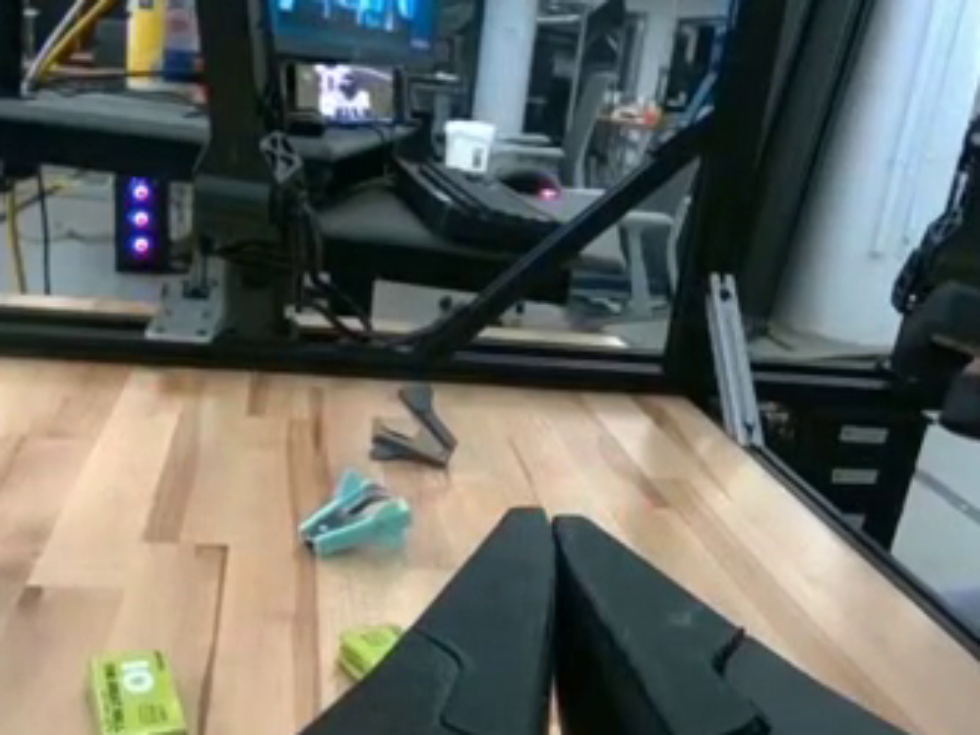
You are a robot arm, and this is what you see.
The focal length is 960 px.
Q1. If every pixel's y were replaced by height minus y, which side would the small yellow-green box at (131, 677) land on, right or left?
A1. Left

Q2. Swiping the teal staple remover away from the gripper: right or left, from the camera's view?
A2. Left

